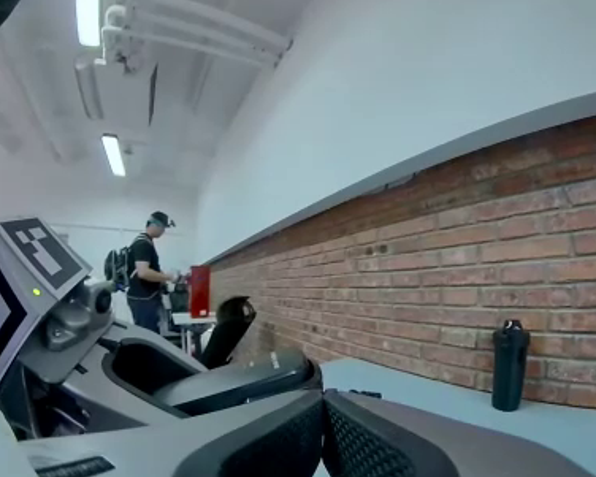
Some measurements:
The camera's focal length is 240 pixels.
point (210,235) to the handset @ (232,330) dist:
201.8 cm
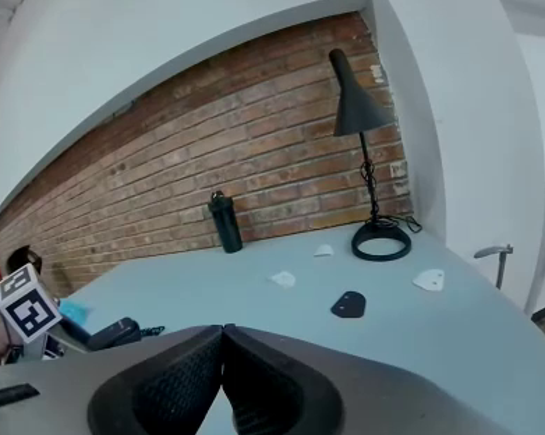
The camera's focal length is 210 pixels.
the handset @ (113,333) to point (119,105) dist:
81.4 cm
